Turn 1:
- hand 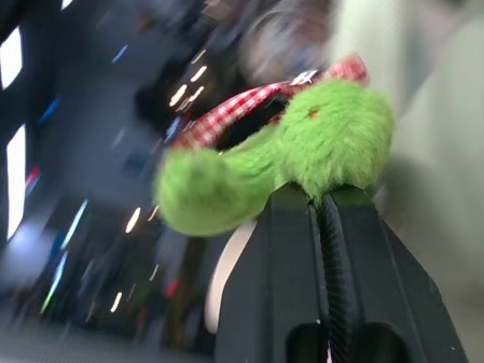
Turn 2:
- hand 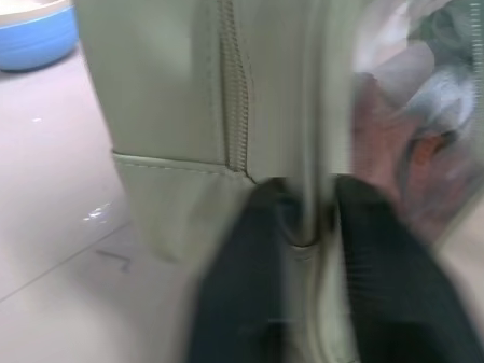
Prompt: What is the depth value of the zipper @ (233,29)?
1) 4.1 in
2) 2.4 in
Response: 1

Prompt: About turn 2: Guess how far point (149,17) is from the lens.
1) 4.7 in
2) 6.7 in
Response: 1

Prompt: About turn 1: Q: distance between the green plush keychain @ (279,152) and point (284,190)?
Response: 0.5 in

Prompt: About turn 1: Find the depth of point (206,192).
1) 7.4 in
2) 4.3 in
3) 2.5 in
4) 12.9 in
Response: 2

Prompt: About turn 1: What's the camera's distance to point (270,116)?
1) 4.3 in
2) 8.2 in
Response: 1

